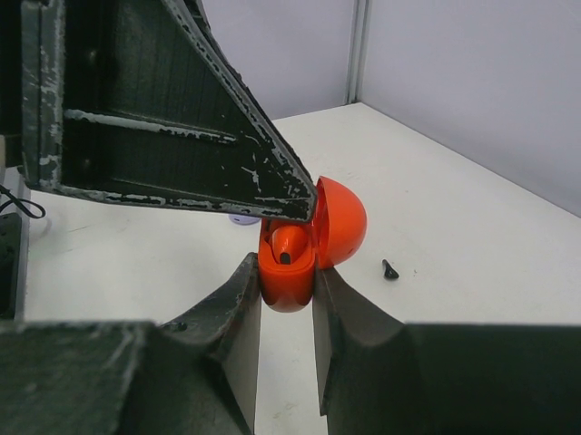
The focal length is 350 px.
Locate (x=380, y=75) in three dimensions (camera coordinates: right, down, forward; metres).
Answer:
(0.207, -0.337, 0.819)

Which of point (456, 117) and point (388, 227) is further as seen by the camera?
point (456, 117)

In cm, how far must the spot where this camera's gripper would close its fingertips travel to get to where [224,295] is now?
5.5

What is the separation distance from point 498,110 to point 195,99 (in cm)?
64.0

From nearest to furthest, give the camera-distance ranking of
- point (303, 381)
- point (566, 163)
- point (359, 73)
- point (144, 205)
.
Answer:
point (144, 205), point (303, 381), point (566, 163), point (359, 73)

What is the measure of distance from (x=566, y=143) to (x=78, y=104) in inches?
25.12

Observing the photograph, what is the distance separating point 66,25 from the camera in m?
0.09

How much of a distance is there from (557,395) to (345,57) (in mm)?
934

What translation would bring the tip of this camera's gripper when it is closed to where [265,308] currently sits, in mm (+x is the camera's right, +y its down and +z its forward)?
(-27, 77, 228)

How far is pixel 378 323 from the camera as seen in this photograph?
7.7cm

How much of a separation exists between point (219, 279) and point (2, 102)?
1.092 ft

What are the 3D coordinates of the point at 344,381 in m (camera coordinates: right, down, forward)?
(0.010, 0.030, 0.065)

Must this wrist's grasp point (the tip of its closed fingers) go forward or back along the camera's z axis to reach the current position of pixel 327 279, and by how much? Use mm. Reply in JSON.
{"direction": "back", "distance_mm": 37}

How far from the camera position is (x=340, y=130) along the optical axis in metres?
0.73

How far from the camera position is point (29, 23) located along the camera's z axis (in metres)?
0.09

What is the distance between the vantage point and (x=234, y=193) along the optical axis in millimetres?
116

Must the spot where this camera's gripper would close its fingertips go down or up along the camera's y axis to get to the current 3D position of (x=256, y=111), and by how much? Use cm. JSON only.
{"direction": "up", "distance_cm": 5.2}

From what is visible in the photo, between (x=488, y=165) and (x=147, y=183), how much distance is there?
676mm

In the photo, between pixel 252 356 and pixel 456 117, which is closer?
pixel 252 356

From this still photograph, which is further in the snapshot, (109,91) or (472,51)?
(472,51)

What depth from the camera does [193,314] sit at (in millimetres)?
85

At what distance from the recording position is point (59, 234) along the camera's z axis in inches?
18.50

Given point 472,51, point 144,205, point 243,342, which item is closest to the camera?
point 243,342

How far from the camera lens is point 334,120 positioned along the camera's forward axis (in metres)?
0.78

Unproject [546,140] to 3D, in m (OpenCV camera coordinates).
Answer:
(0.398, -0.124, 0.545)

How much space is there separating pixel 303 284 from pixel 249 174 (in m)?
0.04

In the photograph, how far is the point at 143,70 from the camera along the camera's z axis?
0.10 meters
